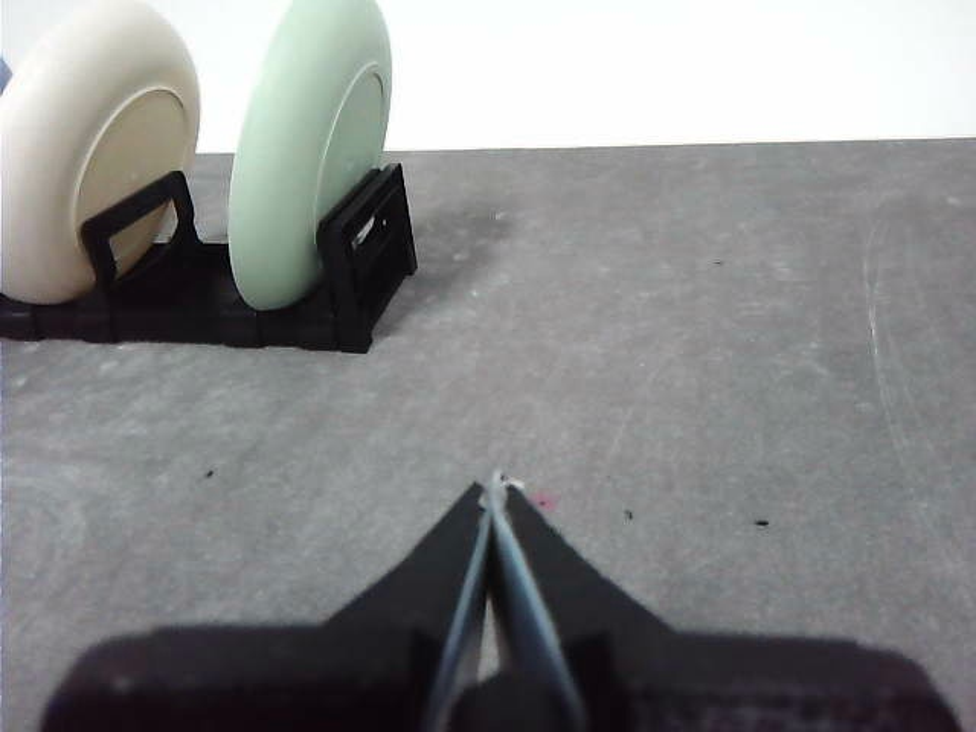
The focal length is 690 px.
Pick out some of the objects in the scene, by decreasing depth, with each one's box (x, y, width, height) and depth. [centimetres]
1. black dish rack: [0, 165, 418, 189], 48.1 cm
2. cream plate: [0, 0, 200, 303], 37.3 cm
3. green plate: [229, 0, 163, 310], 33.7 cm

